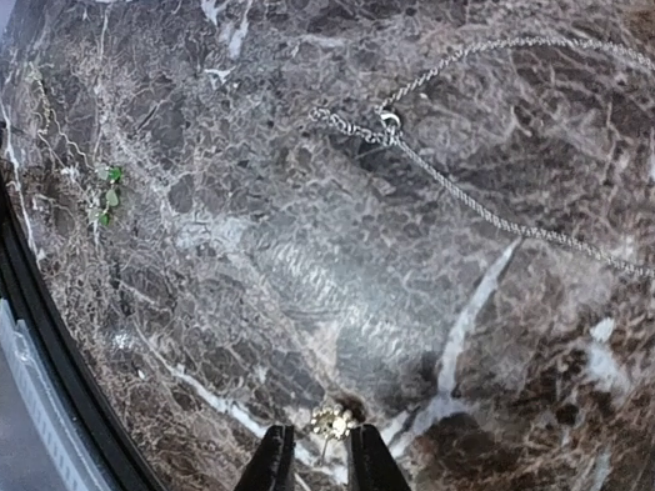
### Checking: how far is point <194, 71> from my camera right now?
Point <194, 71> is at a depth of 16.4cm.

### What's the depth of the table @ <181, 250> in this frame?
The distance between the lens and the table @ <181, 250> is 16.5cm.

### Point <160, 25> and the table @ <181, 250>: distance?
The actual distance between point <160, 25> and the table @ <181, 250> is close to 11.4cm.

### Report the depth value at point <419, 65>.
The depth of point <419, 65> is 11.2cm.

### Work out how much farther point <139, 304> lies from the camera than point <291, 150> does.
From the camera, point <139, 304> is more distant than point <291, 150> by 4.7cm.

